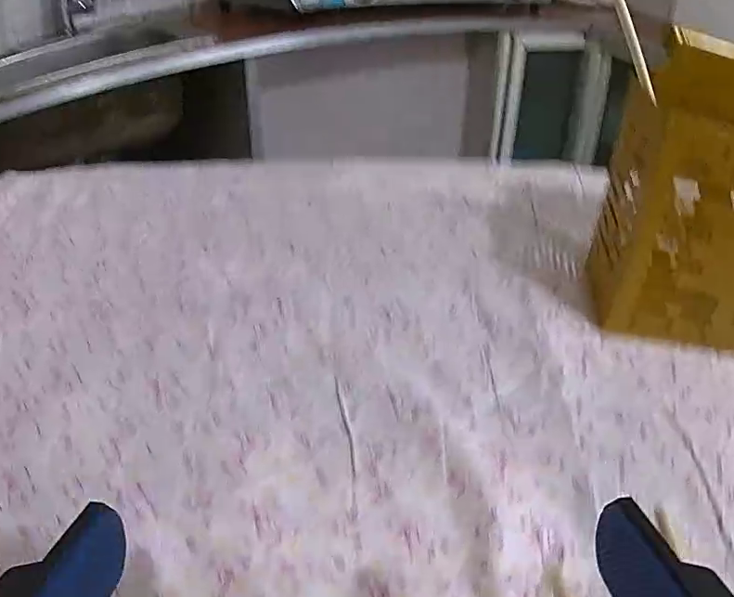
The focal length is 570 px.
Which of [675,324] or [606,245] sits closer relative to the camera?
[675,324]

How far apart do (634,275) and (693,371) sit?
0.064 meters

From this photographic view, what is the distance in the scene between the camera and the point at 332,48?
3.228 ft

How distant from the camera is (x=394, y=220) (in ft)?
1.243

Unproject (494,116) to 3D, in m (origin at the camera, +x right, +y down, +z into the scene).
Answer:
(0.291, -0.421, 1.255)

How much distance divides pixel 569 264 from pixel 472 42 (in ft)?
3.287

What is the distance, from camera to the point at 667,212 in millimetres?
253

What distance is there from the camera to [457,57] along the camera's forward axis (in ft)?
3.854

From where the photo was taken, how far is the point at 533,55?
3.983 feet

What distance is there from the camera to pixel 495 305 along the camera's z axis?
1.018 feet

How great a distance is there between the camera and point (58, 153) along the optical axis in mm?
810

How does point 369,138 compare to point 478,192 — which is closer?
point 478,192

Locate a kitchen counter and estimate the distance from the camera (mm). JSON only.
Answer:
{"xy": [191, 53], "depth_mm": 785}

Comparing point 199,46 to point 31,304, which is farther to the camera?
point 199,46

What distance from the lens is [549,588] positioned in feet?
0.601

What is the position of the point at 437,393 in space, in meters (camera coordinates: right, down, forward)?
(0.032, 0.043, 0.260)

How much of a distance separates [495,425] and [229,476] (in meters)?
0.117

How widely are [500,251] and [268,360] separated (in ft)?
0.543
